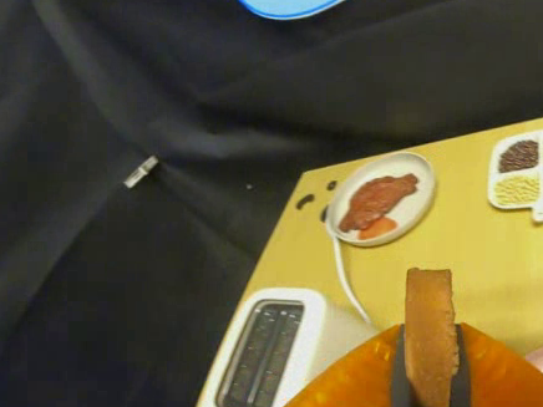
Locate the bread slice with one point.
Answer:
[430,326]

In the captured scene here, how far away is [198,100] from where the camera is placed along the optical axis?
0.907m

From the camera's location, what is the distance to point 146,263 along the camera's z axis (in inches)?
41.46

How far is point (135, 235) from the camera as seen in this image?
1.056 meters

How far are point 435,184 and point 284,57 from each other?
1.246 feet

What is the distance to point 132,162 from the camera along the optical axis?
1109 millimetres

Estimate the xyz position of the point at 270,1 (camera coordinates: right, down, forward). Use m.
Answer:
(-0.029, -0.382, 0.622)

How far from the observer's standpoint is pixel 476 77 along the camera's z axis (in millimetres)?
570

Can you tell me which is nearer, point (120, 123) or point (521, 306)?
point (521, 306)

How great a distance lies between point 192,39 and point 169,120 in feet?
0.949

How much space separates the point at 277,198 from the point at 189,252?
0.308 meters

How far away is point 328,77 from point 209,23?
26.7cm

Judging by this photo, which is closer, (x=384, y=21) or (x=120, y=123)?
(x=384, y=21)

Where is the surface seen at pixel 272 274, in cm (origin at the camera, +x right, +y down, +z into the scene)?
(-0.5, 14.5, 73.6)

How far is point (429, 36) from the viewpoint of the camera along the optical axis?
0.550 m

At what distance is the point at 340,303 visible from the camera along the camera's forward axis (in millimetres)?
576

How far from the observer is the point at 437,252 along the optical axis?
1.703ft

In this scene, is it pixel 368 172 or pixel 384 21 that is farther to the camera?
pixel 368 172
